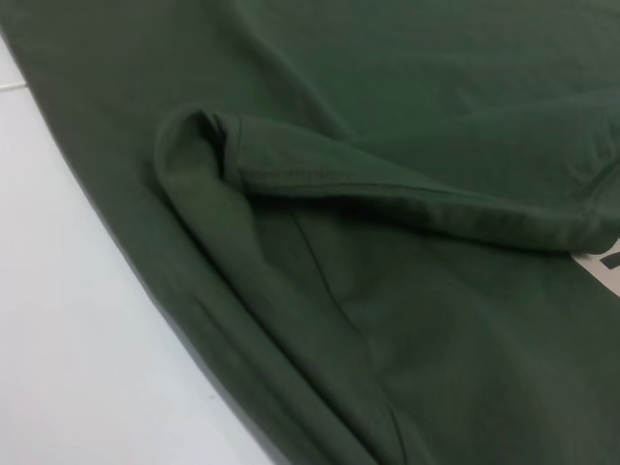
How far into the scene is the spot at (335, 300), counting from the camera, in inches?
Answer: About 9.7 in from the camera.
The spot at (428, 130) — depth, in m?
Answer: 0.321 m from the camera.
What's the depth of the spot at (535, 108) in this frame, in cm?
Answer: About 34.6 cm.
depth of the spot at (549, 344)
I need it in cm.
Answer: About 25.1 cm from the camera.
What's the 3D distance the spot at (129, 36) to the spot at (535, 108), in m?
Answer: 0.233 m or so.
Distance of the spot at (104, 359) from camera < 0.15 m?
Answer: no
